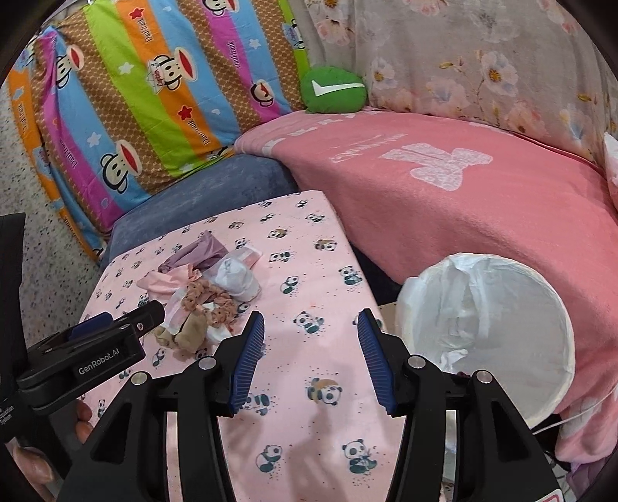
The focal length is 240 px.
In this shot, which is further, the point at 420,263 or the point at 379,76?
the point at 379,76

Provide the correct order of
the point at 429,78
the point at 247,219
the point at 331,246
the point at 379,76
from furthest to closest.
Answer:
the point at 379,76, the point at 429,78, the point at 247,219, the point at 331,246

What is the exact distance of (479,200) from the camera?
1.049 ft

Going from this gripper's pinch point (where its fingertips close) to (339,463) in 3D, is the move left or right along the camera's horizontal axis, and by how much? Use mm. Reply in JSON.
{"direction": "right", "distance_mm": 25}

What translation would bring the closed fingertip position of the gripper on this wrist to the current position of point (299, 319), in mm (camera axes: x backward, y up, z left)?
(-153, -35, 14)

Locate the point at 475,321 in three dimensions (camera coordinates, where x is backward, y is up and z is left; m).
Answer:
(-0.324, -0.104, -0.277)

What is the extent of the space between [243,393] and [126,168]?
1054 mm

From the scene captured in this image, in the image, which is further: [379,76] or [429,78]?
[379,76]

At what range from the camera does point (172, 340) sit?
0.240m

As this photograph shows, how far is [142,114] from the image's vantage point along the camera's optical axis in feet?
2.085

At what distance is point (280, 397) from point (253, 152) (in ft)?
3.020

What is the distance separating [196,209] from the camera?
67.9 cm

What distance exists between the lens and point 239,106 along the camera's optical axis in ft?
2.938

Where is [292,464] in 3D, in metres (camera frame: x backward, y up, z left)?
(-0.159, -0.187, 0.017)

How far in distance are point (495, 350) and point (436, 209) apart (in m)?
0.280

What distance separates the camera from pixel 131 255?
0.524 meters

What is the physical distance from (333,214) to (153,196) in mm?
851

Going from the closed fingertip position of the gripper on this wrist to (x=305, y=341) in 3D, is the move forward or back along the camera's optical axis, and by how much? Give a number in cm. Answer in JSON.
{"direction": "forward", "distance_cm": 13.0}

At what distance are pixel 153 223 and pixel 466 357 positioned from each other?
894mm

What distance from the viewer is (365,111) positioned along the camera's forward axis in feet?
3.343

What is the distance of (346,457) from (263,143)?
37.25 inches

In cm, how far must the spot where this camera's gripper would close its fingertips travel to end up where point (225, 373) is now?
6.1

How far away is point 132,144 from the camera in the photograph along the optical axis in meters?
0.682

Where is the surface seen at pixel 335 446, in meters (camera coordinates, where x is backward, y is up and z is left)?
(-0.167, -0.168, -0.023)

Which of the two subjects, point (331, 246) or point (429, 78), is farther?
point (429, 78)

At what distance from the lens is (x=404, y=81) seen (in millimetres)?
787

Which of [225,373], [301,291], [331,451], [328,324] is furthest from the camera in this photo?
[301,291]
